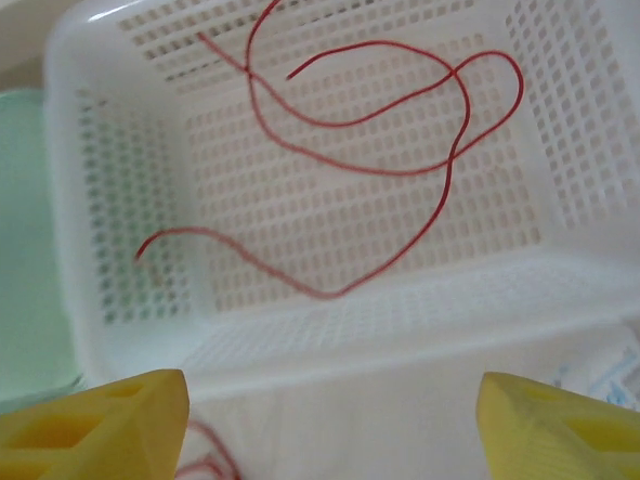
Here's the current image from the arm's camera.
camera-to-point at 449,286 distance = 0.294 m
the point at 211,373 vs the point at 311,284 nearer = The point at 211,373
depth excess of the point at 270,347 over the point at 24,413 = 0.188 m
